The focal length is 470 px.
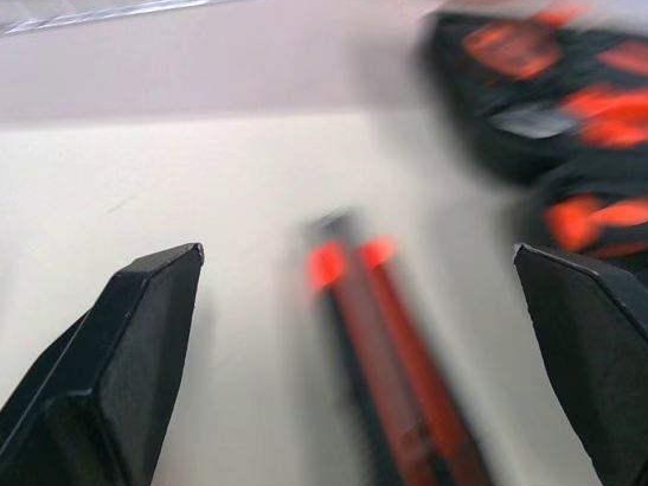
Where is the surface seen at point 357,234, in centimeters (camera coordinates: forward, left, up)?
(17.3, -1.2, 0.3)

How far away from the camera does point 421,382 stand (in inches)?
5.14

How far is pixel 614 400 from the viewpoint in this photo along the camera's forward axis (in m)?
0.070

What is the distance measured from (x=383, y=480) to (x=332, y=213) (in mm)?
99

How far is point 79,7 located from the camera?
251 millimetres

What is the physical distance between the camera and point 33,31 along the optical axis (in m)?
0.240

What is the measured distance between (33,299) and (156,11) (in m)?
0.206

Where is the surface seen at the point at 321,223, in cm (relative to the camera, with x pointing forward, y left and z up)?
(17.9, 0.1, 0.7)

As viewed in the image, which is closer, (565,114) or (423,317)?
(423,317)

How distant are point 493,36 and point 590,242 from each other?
0.141m

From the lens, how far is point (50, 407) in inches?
2.26

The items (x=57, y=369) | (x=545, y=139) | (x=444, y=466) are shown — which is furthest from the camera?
(x=545, y=139)

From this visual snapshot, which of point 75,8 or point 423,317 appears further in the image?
point 75,8

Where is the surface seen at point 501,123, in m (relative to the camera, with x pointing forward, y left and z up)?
(0.208, -0.079, 0.053)

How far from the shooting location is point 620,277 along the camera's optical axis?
0.250 feet

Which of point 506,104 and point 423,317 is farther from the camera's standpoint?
point 506,104

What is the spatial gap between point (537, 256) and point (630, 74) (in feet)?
0.694

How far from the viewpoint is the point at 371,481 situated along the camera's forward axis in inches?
4.38

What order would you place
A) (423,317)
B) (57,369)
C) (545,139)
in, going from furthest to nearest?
(545,139) → (423,317) → (57,369)

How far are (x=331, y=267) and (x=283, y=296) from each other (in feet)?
0.060

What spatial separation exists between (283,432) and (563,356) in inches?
2.85

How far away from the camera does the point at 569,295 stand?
0.273ft

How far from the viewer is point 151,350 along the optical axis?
0.074 meters
